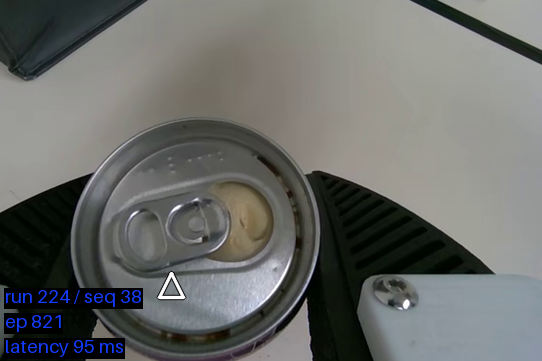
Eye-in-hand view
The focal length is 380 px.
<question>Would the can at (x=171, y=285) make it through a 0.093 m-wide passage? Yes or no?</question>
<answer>yes</answer>
